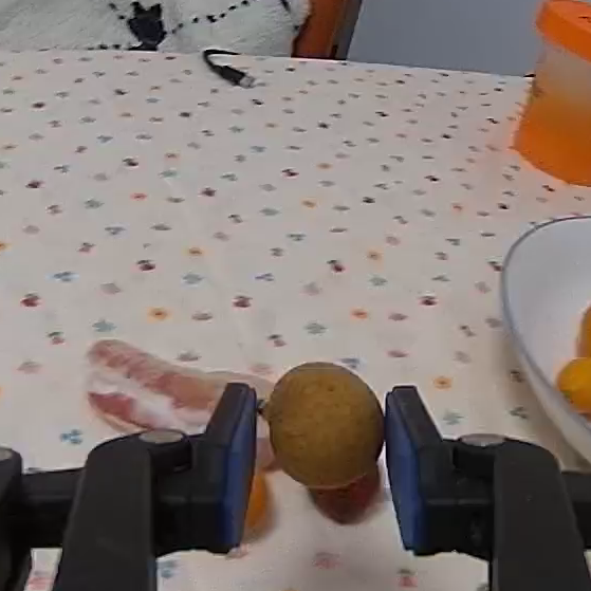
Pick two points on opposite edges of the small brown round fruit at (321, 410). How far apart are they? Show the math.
Real span ≈ 2.5 cm
Edge pixels: (311, 362), (339, 486)
Apparent span = √((339 - 311)² + (486 - 362)²) = 127 px
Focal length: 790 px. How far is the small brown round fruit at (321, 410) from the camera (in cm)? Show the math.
Distance = focal length · real span / apparent span = 790 · 2.5 / 127 = 15.6 cm
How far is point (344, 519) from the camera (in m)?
0.249
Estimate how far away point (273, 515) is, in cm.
24.4
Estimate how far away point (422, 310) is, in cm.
35.8
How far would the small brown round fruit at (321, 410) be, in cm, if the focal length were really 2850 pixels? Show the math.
Distance = focal length · real span / apparent span = 2850 · 2.5 / 127 = 56.1 cm
